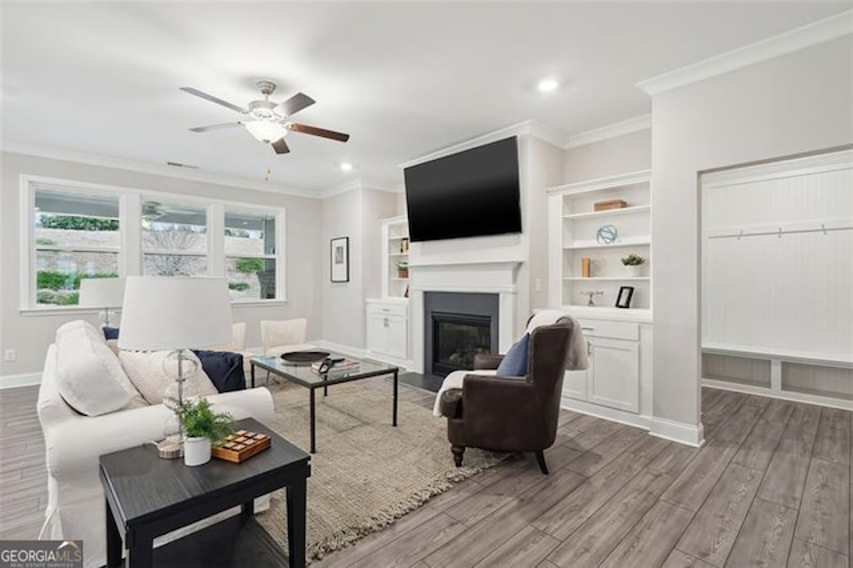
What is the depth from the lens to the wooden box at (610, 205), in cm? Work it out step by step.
Edges: (593, 207), (627, 203)
Actual size across the line of sight ≈ 33.5 cm
Size in the image = sqrt((627 - 593)^2 + (207 - 203)^2) = 34 px
Focal length ≈ 400 px
Depth = focal length * actual size / size in the image = 400 * 33.5 / 34 = 394.1 cm
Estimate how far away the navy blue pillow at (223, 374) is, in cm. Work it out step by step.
Edges: (196, 356), (243, 356)
Actual size across the line of sight ≈ 26.7 cm
Size in the image = 243 - 196 = 47 px
Depth = focal length * actual size / size in the image = 400 * 26.7 / 47 = 227.2 cm
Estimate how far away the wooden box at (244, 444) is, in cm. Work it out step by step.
Edges: (215, 458), (263, 433)
Actual size across the line of sight ≈ 21.3 cm
Size in the image = sqrt((263 - 215)^2 + (458 - 433)^2) = 54 px
Depth = focal length * actual size / size in the image = 400 * 21.3 / 54 = 157.8 cm
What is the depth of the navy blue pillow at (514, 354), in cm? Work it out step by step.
Edges: (524, 333), (524, 376)
Actual size across the line of sight ≈ 28.1 cm
Size in the image = 376 - 333 = 43 px
Depth = focal length * actual size / size in the image = 400 * 28.1 / 43 = 261.4 cm
